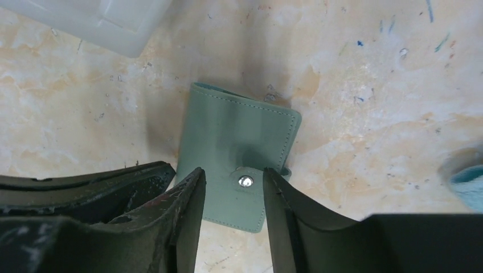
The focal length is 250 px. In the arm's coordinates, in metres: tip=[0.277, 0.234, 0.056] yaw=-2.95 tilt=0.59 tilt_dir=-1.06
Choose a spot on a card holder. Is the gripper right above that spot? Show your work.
Card holder: at (240, 129)
Going straight down, the gripper lands at: (242, 157)
Gap right in the picture ~ -0.001 m
Gap up in the picture ~ 0.021 m
Picture right, in the arm's axes = (cos(yaw), sin(yaw)) = (cos(-2.95), sin(-2.95)) = (-0.982, -0.190)
Picture up, in the arm's axes = (-sin(yaw), cos(yaw)) = (0.190, -0.982)
Move = gap right * picture right + gap up * picture up = -0.001 * (-0.982, -0.190) + 0.021 * (0.190, -0.982) = (0.005, -0.020) m
Target = tip + move = (0.277, 0.234) + (0.005, -0.020) = (0.282, 0.214) m
Length of the move = sqrt(0.005**2 + (-0.020)**2) = 0.021 m
Lined up (within 0.02 m)? 0.021 >= 0.02, so no
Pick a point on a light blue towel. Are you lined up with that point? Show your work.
Light blue towel: at (467, 180)
Going straight down, the gripper lands at: (242, 157)
Gap right in the picture ~ 0.142 m
Gap up in the picture ~ -0.006 m
Picture right, in the arm's axes = (cos(yaw), sin(yaw)) = (cos(-2.95), sin(-2.95)) = (-0.982, -0.190)
Picture up, in the arm's axes = (-sin(yaw), cos(yaw)) = (0.190, -0.982)
Move = gap right * picture right + gap up * picture up = 0.142 * (-0.982, -0.190) + (-0.006) * (0.190, -0.982) = (-0.141, -0.021) m
Target = tip + move = (0.277, 0.234) + (-0.141, -0.021) = (0.136, 0.213) m
Length of the move = sqrt((-0.141)**2 + (-0.021)**2) = 0.143 m
Lined up (within 0.02 m)? 0.143 >= 0.02, so no
